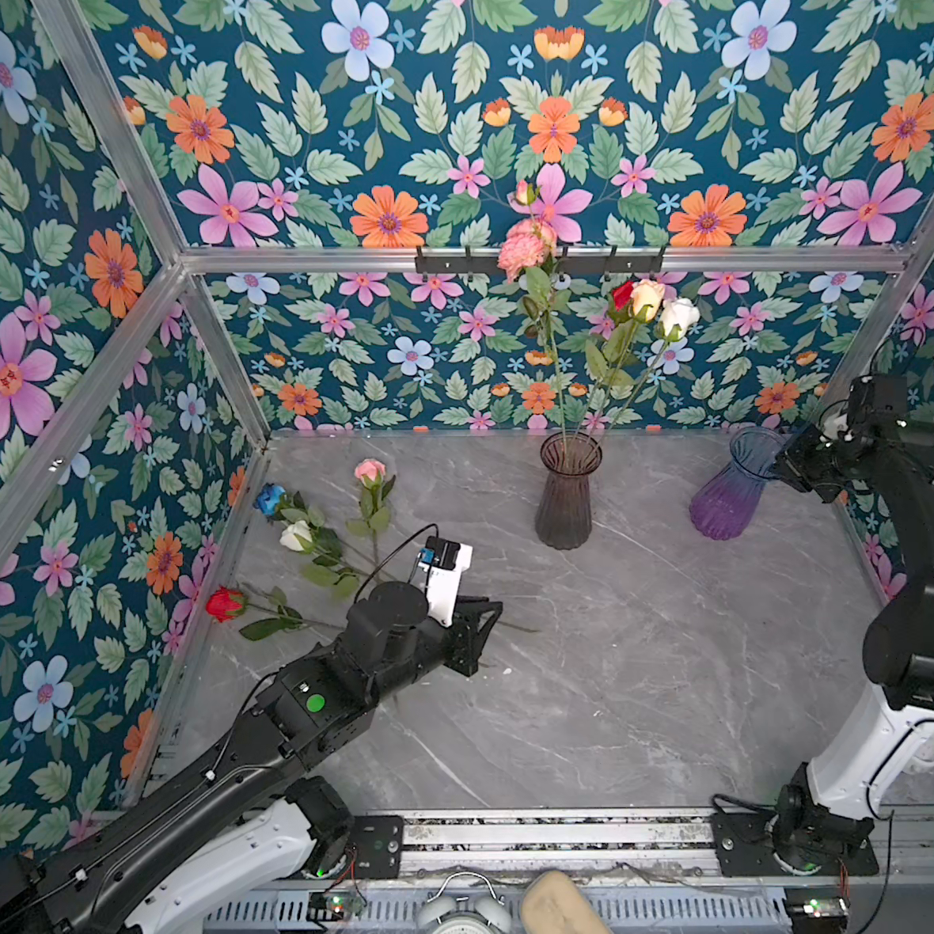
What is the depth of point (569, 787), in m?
0.80
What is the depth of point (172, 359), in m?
0.97
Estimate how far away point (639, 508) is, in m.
1.10
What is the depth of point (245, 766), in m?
0.47
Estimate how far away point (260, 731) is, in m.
0.49
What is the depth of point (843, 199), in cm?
88.6
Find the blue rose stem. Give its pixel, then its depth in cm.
(271, 500), 104.8 cm
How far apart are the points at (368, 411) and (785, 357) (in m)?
0.84
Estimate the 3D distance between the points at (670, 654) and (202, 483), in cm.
87.5
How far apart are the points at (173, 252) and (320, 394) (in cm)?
35.4
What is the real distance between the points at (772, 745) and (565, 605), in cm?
36.2
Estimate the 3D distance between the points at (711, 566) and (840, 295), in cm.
52.5
